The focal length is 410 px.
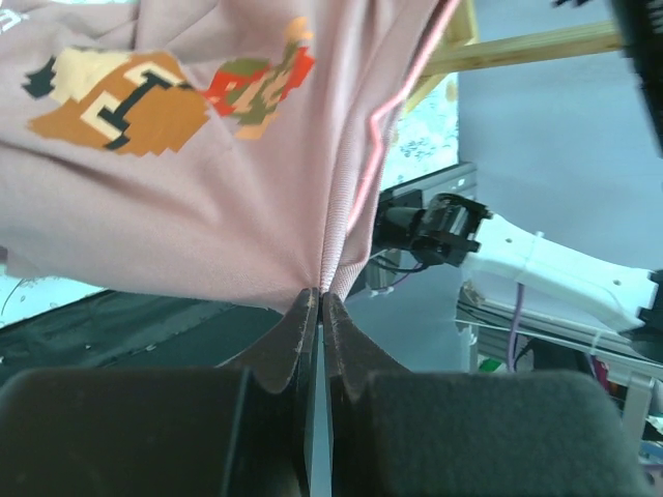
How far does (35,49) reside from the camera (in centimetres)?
25.4

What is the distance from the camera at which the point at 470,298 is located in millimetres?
839

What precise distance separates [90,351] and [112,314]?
0.115 feet

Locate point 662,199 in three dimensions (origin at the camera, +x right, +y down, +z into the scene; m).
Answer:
(0.507, -0.079, 0.599)

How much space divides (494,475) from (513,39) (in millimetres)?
568

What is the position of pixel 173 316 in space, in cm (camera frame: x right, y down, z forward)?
(-14.5, 6.2, 39.2)

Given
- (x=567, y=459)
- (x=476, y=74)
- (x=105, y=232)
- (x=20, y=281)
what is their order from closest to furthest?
(x=567, y=459), (x=105, y=232), (x=20, y=281), (x=476, y=74)

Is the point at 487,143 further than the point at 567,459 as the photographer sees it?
Yes

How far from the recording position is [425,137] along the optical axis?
647 millimetres

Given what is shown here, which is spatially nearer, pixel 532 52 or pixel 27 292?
pixel 27 292

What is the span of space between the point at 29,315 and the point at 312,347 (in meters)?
0.310

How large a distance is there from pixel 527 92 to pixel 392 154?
28.7cm

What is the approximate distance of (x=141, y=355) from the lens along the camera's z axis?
0.375 metres

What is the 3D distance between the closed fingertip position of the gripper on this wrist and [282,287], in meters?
0.016

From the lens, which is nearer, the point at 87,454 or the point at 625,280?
the point at 87,454

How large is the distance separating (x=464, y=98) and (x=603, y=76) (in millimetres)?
218

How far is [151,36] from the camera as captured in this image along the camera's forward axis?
0.300 meters

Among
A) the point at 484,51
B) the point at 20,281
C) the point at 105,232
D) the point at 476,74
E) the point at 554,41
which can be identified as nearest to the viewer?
the point at 105,232

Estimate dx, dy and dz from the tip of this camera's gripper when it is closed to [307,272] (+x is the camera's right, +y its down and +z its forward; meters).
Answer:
(-0.005, -0.010, 0.001)

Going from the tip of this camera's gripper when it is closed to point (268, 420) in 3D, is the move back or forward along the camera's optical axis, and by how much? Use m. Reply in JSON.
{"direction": "back", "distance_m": 0.106}

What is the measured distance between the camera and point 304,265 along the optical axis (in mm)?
152

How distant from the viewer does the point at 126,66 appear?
252 millimetres

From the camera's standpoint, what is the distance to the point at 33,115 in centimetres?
22.7

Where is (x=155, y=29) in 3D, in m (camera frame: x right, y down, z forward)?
(-0.125, -0.166, 0.300)

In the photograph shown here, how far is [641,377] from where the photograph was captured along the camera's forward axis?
652mm

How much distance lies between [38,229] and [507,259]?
1.460 ft

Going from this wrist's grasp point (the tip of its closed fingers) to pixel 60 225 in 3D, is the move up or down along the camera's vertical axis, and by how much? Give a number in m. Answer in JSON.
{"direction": "up", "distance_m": 0.032}
